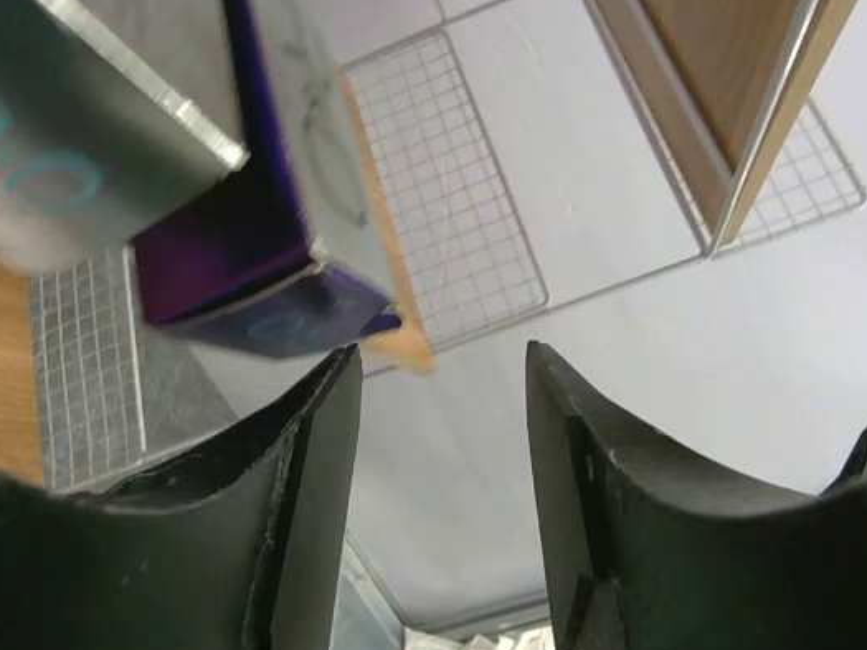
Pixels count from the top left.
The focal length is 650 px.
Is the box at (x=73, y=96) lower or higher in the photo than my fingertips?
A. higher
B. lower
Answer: A
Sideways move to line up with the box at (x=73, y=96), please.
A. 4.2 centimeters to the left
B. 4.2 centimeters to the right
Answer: A
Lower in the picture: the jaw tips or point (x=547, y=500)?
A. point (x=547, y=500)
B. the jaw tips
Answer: A
